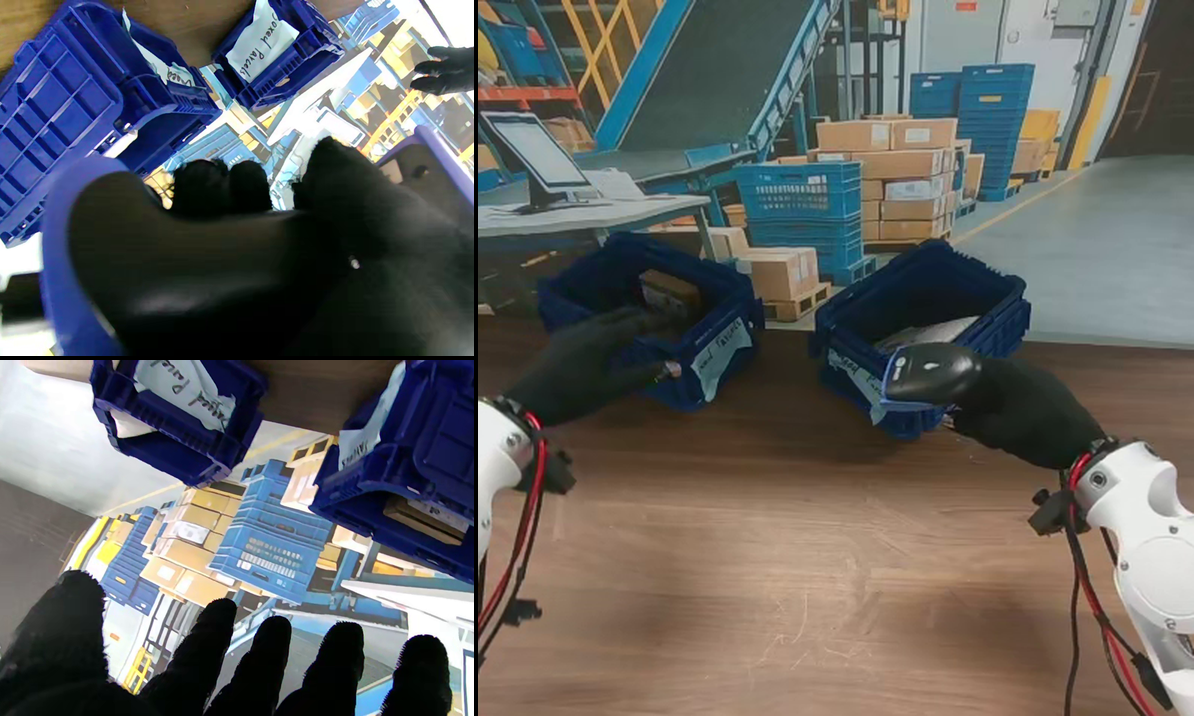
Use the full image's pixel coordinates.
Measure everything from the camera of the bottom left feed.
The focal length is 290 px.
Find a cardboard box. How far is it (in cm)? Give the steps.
Position in the image: (422, 519)
Edge pixels: (388, 501), (463, 535)
Apparent span = √((463 − 388)² + (535 − 501)²) = 82 px
Physical span ≈ 10.6 cm
Distance = focal length × physical span / apparent span = 290 × 10.6 / 82 = 37.5 cm
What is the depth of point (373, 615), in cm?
46.4
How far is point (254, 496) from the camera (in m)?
0.58
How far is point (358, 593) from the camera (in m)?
0.48
